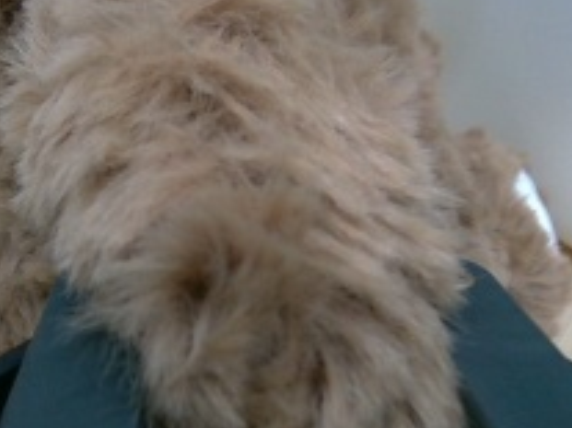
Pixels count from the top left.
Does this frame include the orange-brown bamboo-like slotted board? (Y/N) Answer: N
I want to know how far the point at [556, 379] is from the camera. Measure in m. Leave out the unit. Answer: 0.068
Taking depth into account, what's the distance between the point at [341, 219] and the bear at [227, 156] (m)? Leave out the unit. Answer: 0.015
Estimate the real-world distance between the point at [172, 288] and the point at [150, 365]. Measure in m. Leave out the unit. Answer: 0.009
